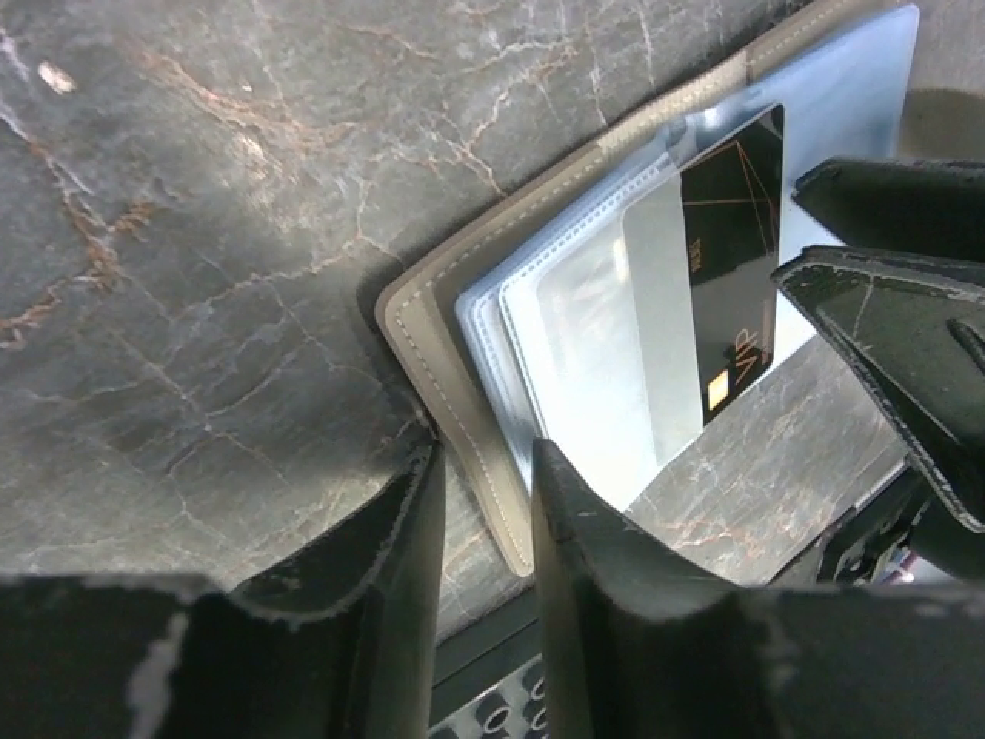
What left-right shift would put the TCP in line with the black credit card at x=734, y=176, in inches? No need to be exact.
Around 2 in right.
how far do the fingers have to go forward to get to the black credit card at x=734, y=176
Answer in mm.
Still 50 mm.
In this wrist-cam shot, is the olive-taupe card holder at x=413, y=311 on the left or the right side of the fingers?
Left, judging by the image.
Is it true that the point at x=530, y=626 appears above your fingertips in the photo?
No.
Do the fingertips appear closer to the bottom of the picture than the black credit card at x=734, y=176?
Yes.
